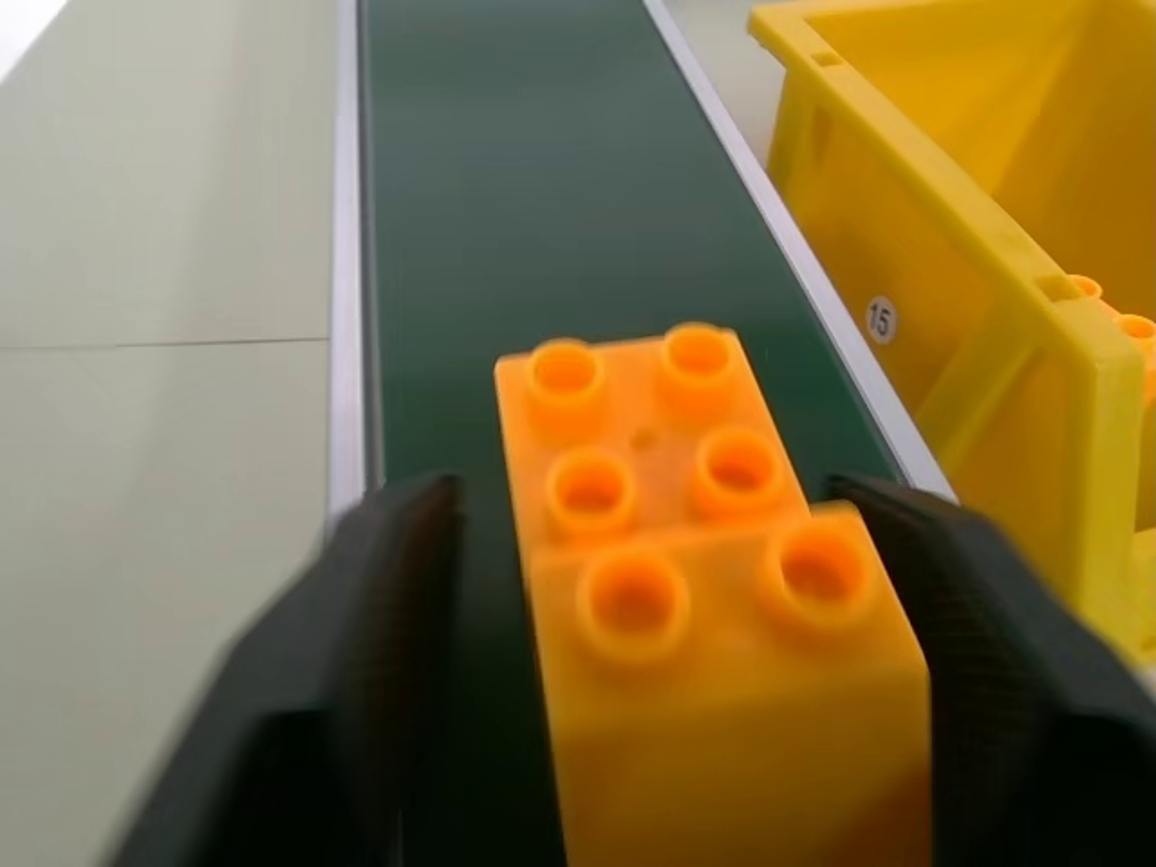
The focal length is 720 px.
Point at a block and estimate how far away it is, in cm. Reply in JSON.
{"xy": [732, 660], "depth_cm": 6.8}
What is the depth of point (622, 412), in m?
0.094
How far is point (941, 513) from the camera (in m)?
0.083
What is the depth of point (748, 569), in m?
0.073
